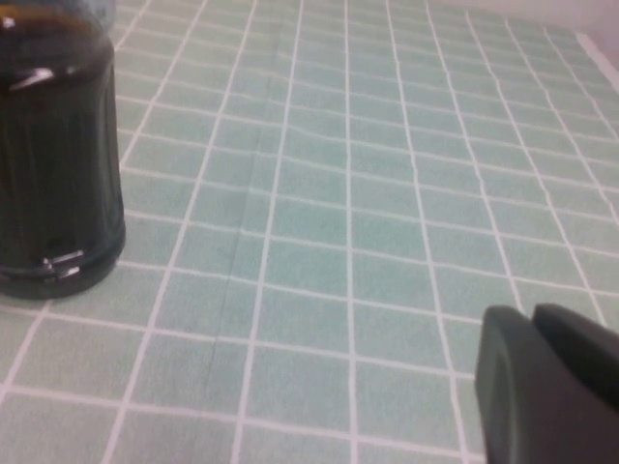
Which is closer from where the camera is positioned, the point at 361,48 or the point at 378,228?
the point at 378,228

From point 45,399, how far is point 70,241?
0.074 meters

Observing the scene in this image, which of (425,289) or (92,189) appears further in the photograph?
(425,289)

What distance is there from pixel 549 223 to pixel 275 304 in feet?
0.797

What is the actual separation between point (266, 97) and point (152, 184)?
0.561 ft

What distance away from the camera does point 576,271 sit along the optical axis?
41.4cm

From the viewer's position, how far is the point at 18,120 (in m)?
0.236

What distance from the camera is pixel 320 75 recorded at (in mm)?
575

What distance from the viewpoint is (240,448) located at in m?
0.259

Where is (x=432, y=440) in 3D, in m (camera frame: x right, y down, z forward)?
(0.060, 0.094, 0.283)

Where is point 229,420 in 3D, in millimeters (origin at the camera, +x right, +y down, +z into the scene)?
(-36, 81, 269)

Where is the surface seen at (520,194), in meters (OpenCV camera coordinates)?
(0.172, -0.040, 0.478)

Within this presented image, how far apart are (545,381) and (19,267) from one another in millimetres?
259

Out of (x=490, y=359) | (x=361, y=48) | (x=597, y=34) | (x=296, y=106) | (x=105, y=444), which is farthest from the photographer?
(x=597, y=34)

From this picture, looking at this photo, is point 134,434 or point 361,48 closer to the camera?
point 134,434

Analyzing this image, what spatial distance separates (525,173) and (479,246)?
13.0cm

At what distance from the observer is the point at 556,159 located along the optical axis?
1.765 feet

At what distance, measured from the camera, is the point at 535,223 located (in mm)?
448

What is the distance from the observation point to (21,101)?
0.760 feet

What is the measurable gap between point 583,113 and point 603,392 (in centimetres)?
62.4

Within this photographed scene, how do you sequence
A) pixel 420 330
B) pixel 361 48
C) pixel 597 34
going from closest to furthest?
pixel 420 330, pixel 361 48, pixel 597 34

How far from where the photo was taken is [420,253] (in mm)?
392

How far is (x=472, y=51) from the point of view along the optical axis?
2.335 feet
